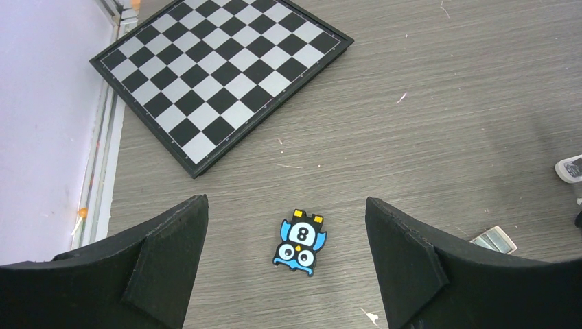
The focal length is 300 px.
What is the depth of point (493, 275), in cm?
5.5
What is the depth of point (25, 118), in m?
0.38
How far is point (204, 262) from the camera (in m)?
0.36
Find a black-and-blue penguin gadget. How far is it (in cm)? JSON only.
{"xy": [304, 238], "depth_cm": 34.0}
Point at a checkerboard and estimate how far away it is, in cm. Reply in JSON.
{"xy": [211, 64], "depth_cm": 46.0}
